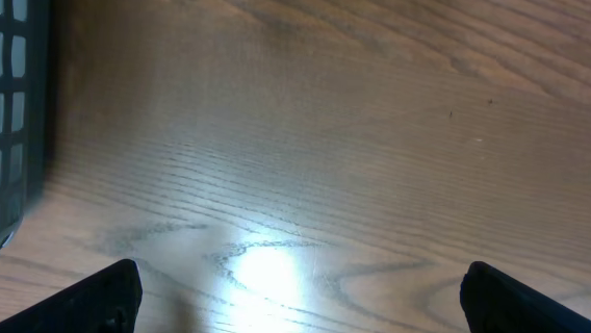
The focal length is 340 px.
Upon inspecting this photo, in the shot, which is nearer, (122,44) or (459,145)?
(122,44)

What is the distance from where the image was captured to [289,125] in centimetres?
30.0

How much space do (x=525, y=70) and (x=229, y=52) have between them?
0.876 feet

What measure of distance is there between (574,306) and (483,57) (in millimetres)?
294

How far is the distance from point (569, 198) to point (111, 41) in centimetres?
45.2

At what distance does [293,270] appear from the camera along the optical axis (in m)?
0.33

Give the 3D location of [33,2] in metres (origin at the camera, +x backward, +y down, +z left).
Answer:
(-0.230, -0.113, 0.180)

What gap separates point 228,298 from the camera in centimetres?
33.6

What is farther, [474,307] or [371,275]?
[371,275]

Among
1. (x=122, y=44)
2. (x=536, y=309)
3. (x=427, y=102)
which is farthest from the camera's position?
(x=427, y=102)

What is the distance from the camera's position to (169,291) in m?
0.33

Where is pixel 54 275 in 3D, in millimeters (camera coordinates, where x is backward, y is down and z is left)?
(-318, 102, 226)

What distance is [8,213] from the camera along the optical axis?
23.2cm

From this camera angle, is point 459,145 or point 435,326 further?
point 435,326

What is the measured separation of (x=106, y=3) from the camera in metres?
0.27

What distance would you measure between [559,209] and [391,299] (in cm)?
19.3

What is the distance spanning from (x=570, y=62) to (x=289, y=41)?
260 millimetres

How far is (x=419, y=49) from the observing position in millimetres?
292

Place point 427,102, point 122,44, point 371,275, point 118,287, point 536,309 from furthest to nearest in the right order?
point 371,275, point 427,102, point 122,44, point 118,287, point 536,309

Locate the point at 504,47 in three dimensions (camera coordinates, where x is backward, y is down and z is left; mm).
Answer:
(-297, -107, -187)

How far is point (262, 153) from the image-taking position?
0.30 meters

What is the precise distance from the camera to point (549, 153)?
12.74 inches

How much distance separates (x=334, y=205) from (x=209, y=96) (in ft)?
0.49
